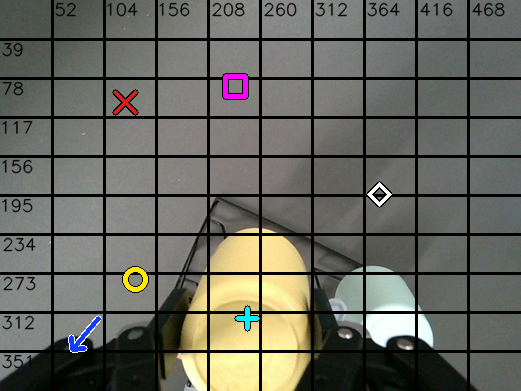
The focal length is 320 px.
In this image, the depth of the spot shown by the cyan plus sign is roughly 5.1 inches.
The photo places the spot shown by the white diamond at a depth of 15.0 inches.
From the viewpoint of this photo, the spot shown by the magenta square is 13.5 inches away.
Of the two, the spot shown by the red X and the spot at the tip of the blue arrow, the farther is the spot shown by the red X.
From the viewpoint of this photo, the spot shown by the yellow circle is 14.7 inches away.
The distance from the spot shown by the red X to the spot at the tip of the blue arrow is 11.4 inches.
